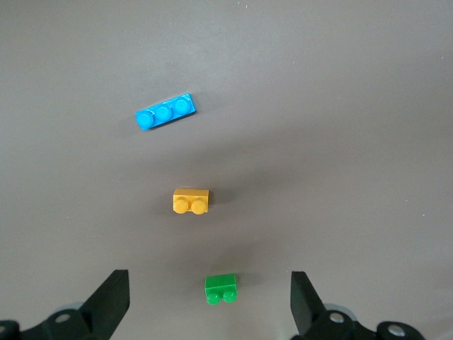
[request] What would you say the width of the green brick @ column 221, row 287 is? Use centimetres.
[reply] 6.1 centimetres
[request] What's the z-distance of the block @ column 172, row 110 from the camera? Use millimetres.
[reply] 443 millimetres
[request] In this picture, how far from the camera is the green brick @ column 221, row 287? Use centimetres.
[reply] 54.1 centimetres
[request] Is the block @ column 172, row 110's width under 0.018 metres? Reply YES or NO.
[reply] NO
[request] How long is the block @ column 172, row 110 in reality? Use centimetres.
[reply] 9.4 centimetres
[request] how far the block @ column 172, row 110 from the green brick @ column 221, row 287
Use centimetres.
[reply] 35.0 centimetres
